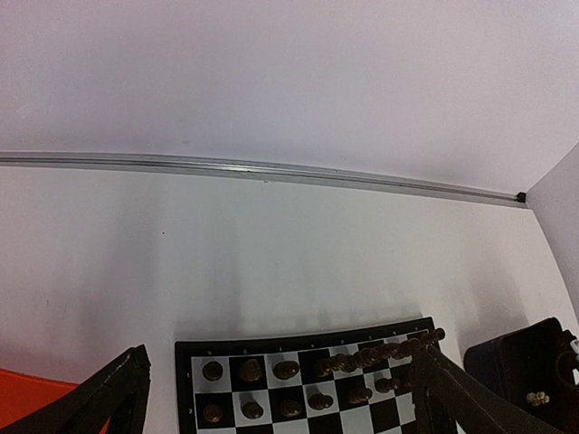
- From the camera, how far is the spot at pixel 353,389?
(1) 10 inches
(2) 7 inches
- 1
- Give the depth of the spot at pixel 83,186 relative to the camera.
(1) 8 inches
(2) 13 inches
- 2
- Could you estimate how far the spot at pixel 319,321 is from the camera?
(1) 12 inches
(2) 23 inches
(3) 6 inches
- 1
